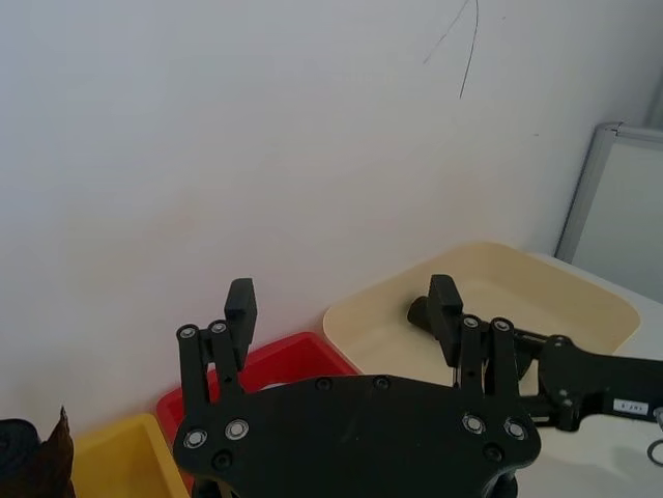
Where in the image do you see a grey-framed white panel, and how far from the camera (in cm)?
(622, 208), 85.5 cm

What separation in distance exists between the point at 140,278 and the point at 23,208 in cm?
10.1

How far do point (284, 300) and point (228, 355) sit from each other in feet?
1.053

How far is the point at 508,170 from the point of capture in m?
0.668

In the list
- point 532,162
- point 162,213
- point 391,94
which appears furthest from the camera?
point 532,162

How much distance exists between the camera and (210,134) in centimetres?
32.7

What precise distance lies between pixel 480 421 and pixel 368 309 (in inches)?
17.95

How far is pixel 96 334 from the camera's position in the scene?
0.340 meters

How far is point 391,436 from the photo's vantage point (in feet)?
0.345

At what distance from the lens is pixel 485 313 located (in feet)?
2.046

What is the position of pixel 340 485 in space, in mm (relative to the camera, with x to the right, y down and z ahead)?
(2, 55, 95)

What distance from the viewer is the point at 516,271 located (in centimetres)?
64.1

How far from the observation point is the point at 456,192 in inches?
23.47

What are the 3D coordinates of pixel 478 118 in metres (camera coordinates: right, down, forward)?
(0.200, -0.178, 0.550)

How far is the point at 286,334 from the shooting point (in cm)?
49.3

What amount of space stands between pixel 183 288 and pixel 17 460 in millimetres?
172

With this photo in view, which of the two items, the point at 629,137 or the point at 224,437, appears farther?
the point at 629,137

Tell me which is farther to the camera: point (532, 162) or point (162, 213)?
point (532, 162)
